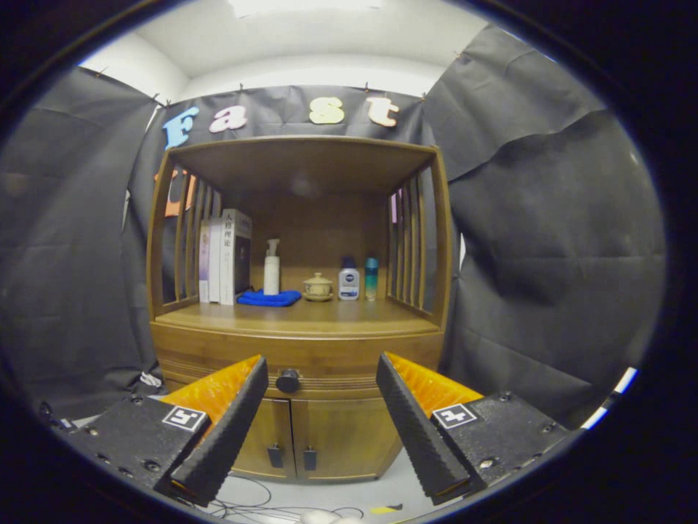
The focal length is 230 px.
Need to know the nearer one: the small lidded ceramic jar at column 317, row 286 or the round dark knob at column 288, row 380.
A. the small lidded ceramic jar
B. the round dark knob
B.
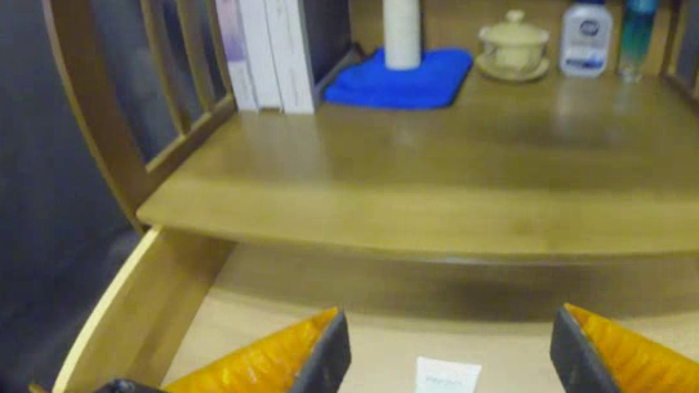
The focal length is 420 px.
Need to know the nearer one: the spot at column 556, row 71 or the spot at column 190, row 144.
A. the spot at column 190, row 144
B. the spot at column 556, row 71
A.
